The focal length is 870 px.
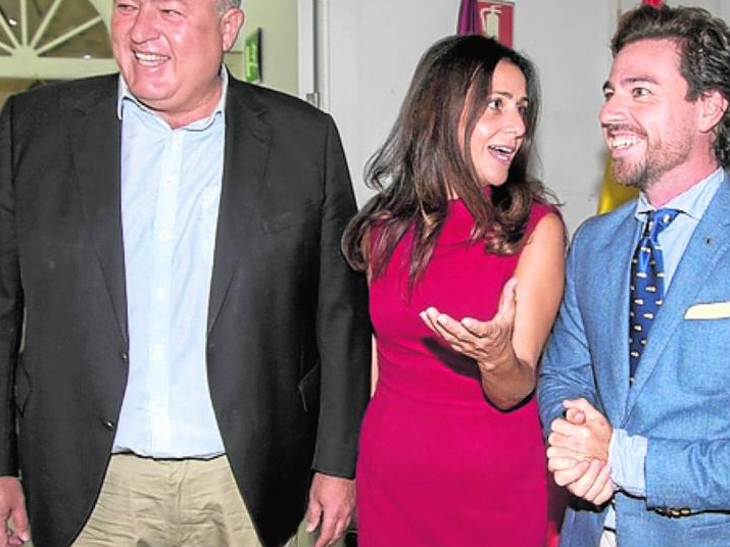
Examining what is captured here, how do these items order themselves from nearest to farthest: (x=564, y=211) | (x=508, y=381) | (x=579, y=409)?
(x=579, y=409)
(x=508, y=381)
(x=564, y=211)

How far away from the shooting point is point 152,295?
1.73m

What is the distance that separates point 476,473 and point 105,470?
747 millimetres

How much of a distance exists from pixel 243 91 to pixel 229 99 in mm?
43

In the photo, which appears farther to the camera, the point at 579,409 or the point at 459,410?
the point at 459,410

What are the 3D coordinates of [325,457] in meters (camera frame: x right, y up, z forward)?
(-0.08, -0.40, 1.87)

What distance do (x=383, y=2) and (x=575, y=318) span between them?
2024mm

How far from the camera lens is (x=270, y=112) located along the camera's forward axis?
73.6 inches

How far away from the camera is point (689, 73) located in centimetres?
151

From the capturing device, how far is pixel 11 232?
1.78 metres

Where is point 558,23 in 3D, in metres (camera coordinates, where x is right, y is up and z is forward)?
(0.80, 1.03, 3.58)

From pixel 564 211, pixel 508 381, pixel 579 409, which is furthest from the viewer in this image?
pixel 564 211

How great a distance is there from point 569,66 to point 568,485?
2.61 metres

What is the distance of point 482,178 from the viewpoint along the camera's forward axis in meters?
1.92

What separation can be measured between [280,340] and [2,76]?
432 cm

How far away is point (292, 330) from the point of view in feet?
5.92

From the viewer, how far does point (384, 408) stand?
1924mm

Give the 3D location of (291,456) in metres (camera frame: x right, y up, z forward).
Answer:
(-0.15, -0.39, 1.82)

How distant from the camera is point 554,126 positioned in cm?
362

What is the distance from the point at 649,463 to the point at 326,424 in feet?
2.50

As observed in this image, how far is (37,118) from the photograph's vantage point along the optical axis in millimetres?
1817

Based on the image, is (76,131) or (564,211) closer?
(76,131)
